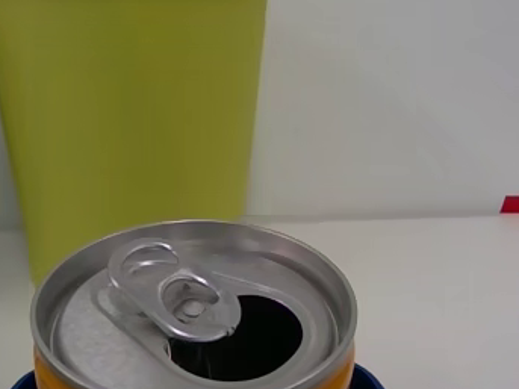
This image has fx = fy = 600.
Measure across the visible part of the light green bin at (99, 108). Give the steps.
Physical span ≈ 16.9 cm
Edges: (4, 130), (258, 79)
Span in pixels = √((258 − 4)² + (130 − 79)²) = 259 px
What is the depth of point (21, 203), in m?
0.41
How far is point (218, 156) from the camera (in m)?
0.38
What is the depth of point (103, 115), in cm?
34.5
